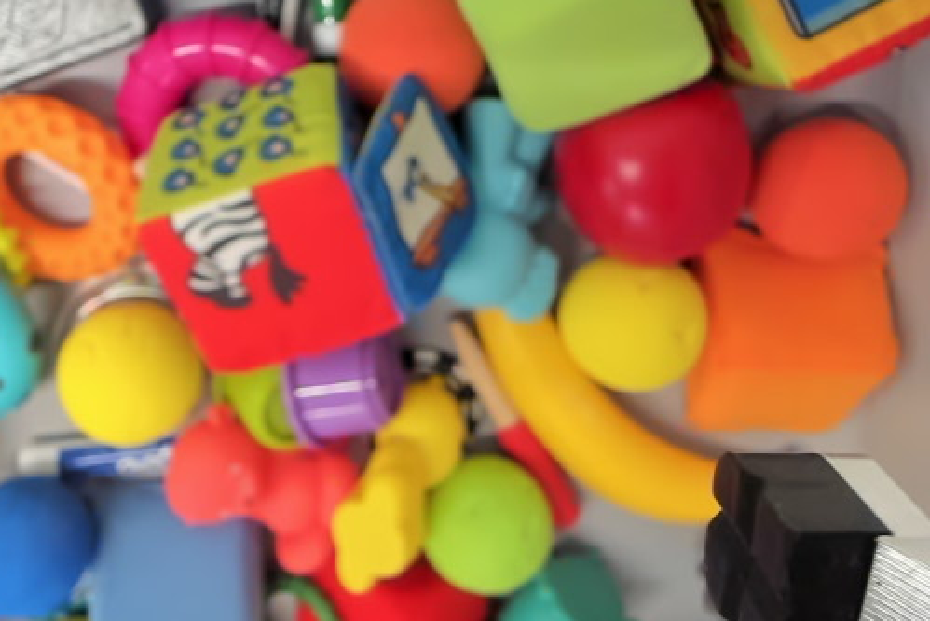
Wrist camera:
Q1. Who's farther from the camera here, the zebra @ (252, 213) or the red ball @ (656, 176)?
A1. The red ball

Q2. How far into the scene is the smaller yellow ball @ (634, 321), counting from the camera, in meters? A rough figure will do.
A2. ~0.41 m

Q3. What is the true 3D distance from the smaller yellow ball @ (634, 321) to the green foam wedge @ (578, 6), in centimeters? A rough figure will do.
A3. ~15 cm

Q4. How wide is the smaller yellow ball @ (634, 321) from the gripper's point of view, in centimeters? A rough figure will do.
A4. ~6 cm

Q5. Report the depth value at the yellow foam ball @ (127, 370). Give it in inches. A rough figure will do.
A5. ~15 in

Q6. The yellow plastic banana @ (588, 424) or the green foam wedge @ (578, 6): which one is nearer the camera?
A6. The green foam wedge

